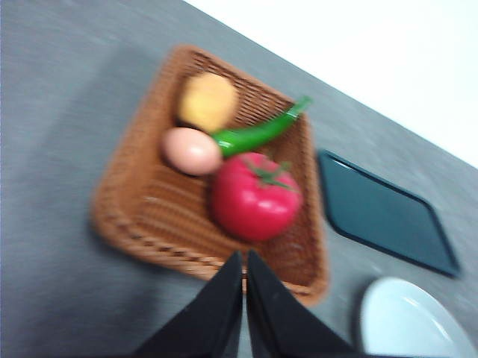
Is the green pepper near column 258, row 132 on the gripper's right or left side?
right
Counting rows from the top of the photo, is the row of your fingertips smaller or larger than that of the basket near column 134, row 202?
larger
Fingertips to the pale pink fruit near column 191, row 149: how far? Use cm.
21.5 cm
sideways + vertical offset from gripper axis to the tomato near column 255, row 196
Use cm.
right by 0.8 cm / down by 4.4 cm
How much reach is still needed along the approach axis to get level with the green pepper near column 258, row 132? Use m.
0.300 m
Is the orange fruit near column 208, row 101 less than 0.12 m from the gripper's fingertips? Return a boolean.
false
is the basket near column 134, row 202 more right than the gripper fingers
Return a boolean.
false
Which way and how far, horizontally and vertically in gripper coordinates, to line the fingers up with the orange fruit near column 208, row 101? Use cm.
left by 3.9 cm / up by 2.3 cm
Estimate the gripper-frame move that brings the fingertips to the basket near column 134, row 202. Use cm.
left by 9.4 cm / down by 4.8 cm / forward by 15.8 cm
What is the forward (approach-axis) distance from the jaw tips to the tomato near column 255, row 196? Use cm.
16.0 cm
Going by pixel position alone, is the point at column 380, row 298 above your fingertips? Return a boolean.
false
